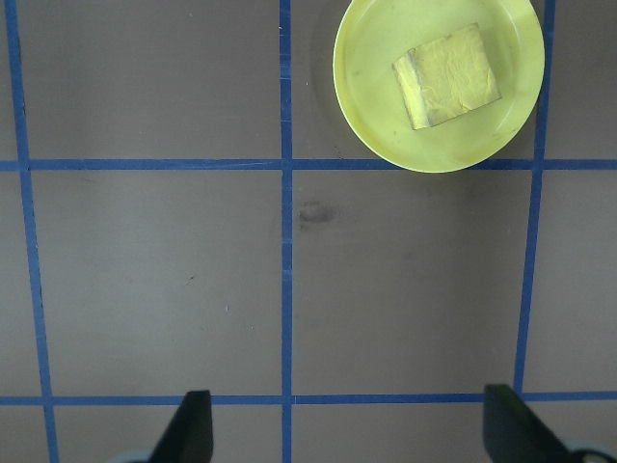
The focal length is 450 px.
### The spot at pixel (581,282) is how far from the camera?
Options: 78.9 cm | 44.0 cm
44.0 cm

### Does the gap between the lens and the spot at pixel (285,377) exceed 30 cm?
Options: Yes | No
Yes

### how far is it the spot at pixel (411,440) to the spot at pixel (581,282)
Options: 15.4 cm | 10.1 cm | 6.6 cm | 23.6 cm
23.6 cm

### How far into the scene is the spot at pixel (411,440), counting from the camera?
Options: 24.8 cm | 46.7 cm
46.7 cm

